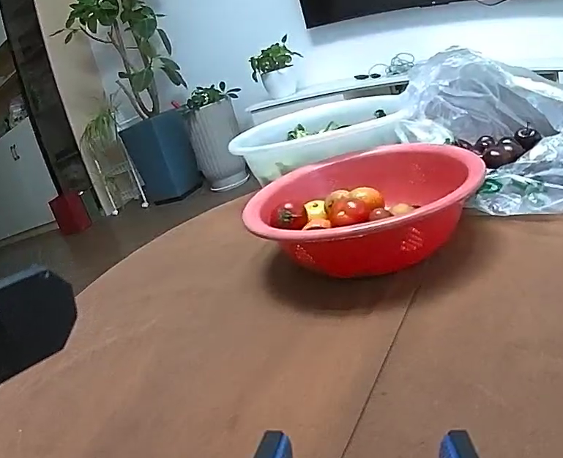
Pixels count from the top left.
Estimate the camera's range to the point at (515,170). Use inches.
approx. 13.7 inches
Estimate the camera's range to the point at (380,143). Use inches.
approx. 17.6 inches
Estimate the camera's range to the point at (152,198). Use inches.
approx. 110.9 inches
